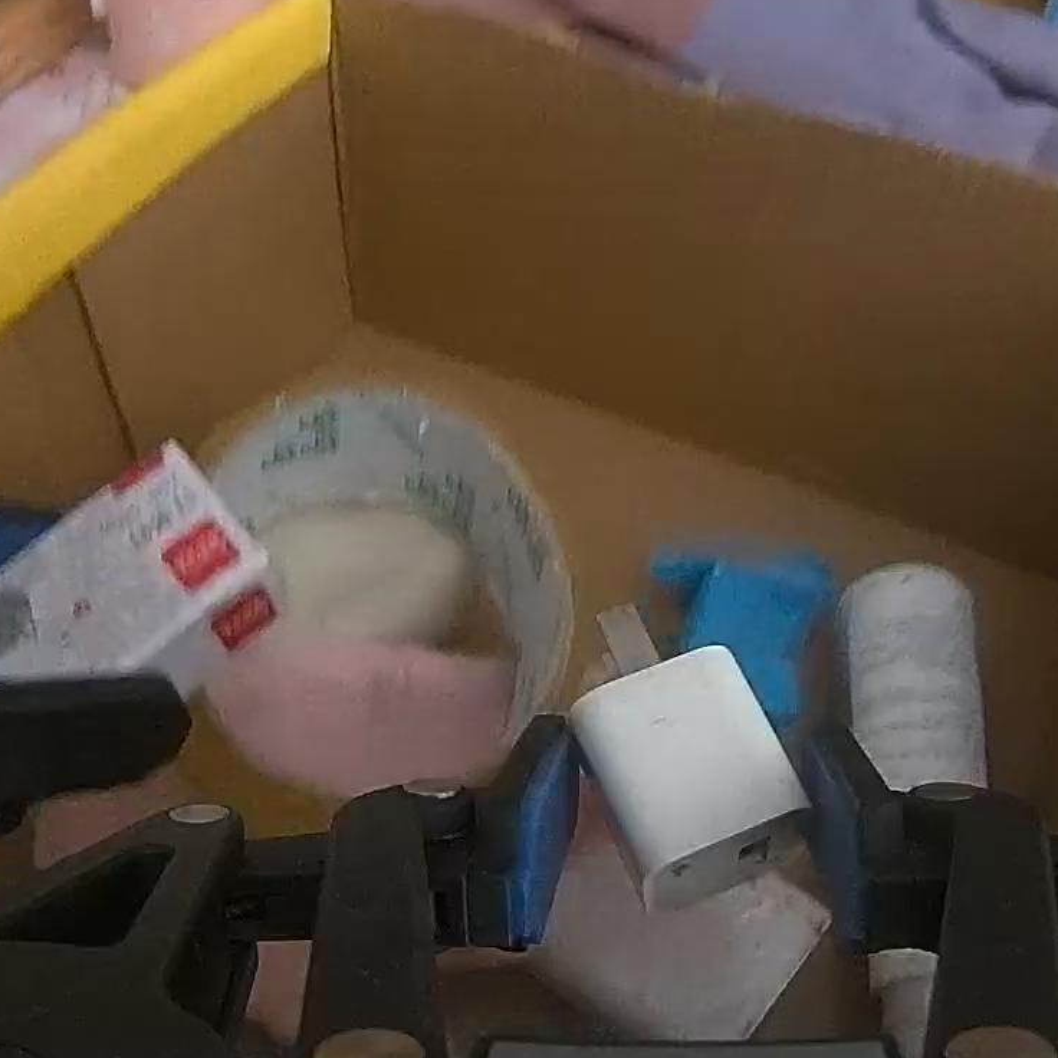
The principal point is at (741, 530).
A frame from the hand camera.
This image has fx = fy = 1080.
> Determine the 3D coordinates of the white charger plug in the camera frame, defined as x right, y down, z forward, and express them in millimeters.
(1, 33, 125)
